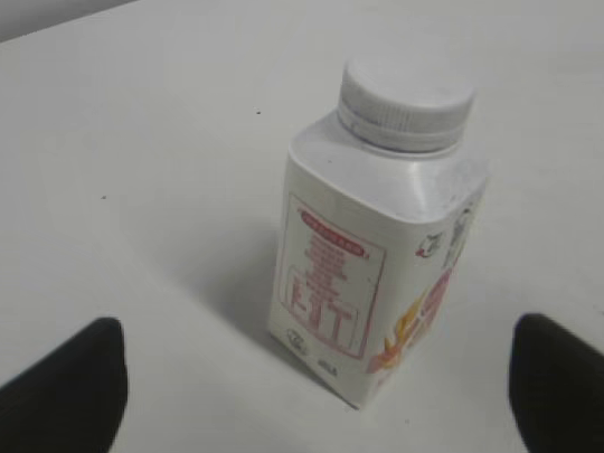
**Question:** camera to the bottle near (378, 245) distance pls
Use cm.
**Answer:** 17.6

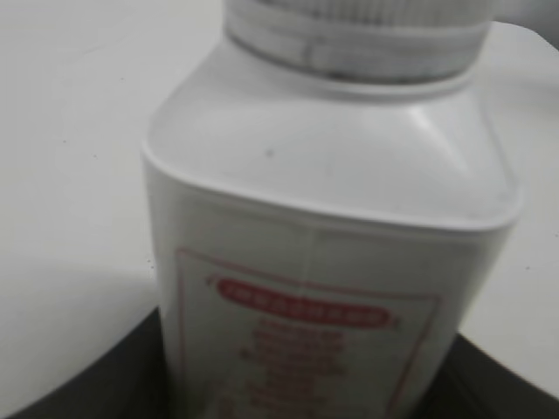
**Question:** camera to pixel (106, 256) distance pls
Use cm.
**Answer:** 15.0

